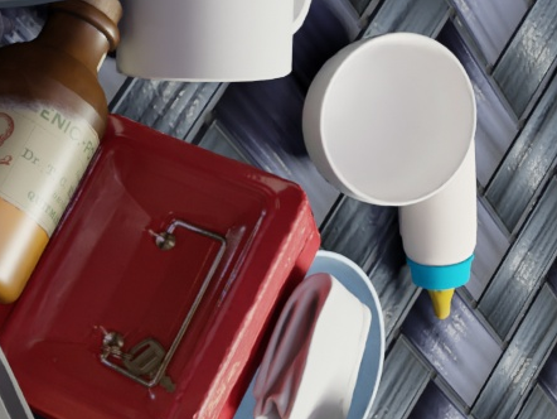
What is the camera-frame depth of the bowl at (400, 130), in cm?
71.4
